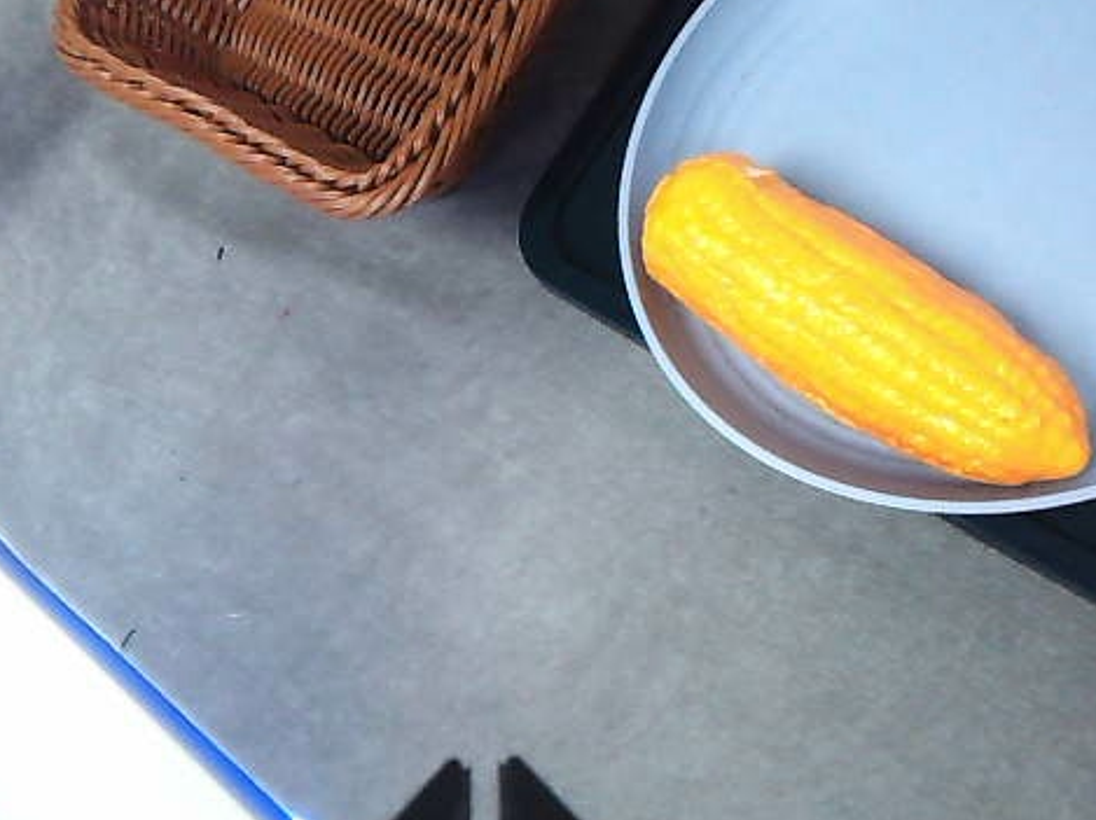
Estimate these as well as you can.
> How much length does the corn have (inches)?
5.3 inches.
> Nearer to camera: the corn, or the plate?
The corn.
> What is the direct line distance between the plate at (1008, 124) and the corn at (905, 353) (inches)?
3.8 inches.
